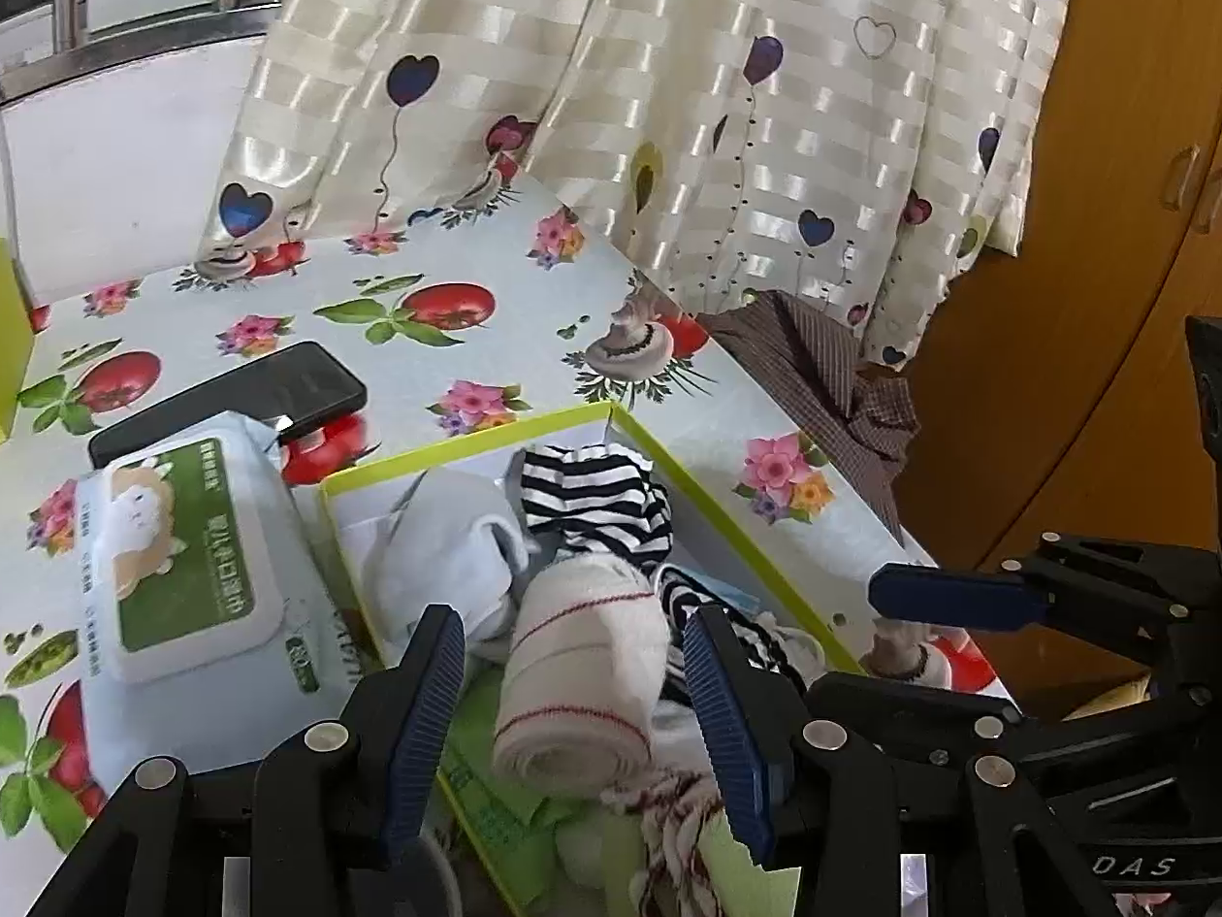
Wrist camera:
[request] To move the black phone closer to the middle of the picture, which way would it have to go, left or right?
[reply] right
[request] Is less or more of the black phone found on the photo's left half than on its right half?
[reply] more
